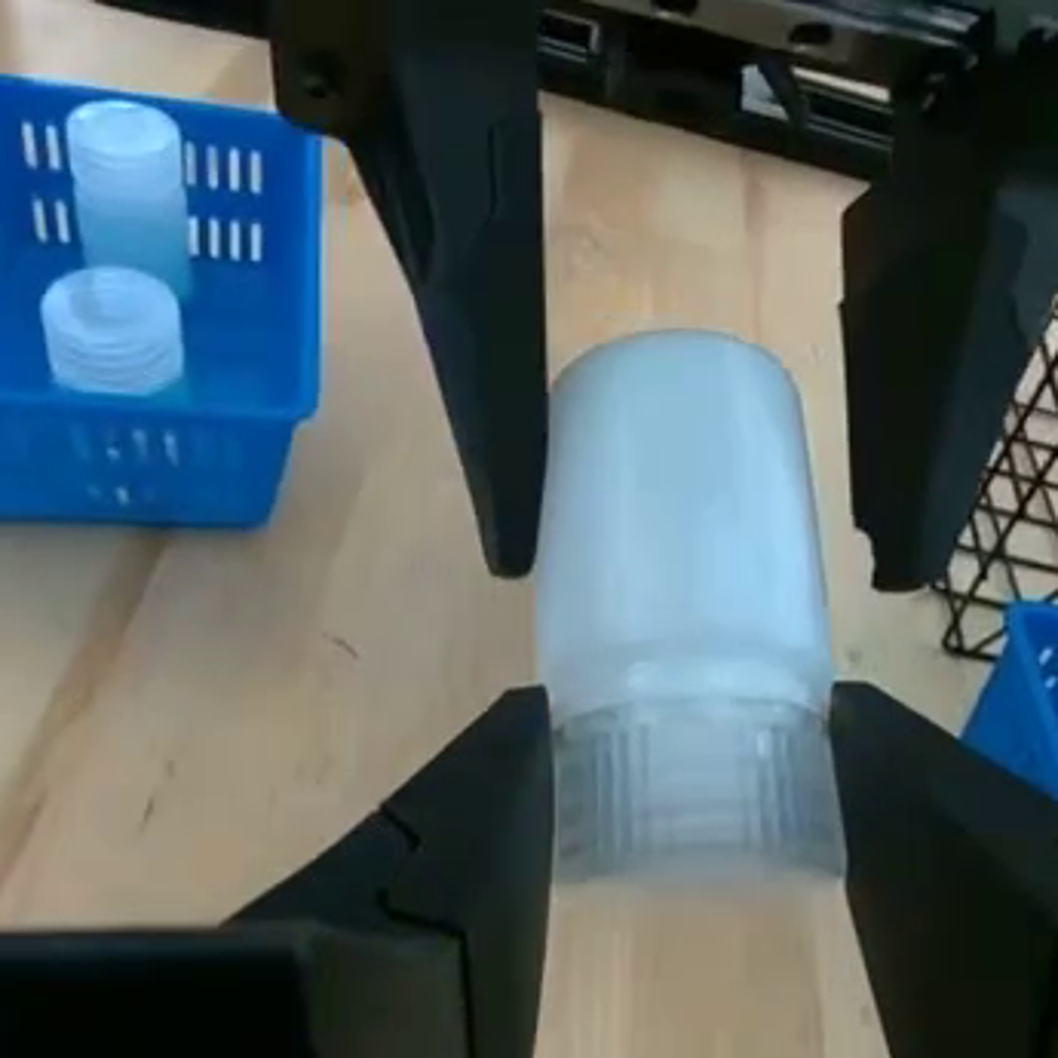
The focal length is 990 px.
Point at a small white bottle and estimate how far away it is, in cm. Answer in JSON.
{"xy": [685, 639], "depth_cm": 9.9}
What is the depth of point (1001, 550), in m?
0.351
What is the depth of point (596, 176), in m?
0.481
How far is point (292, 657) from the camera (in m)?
0.266
